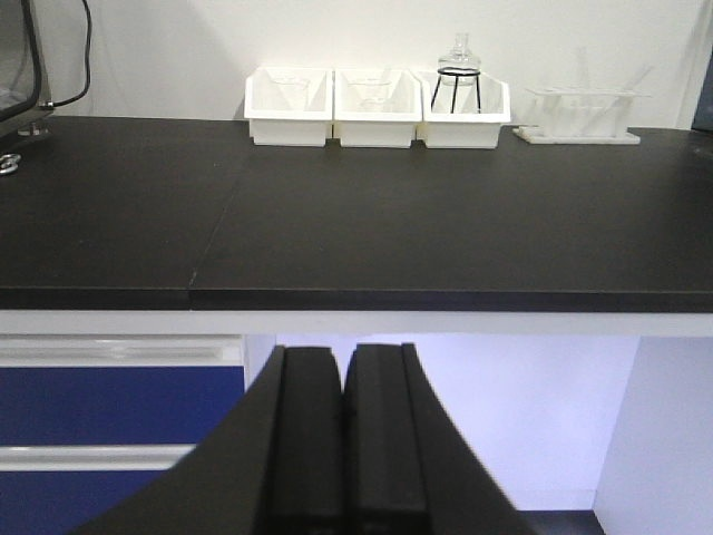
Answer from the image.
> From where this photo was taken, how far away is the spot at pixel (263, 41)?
1.102 m.
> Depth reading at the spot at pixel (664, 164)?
0.935 m.
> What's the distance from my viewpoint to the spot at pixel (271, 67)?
1.123 m.
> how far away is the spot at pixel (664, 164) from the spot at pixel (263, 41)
0.769 m.
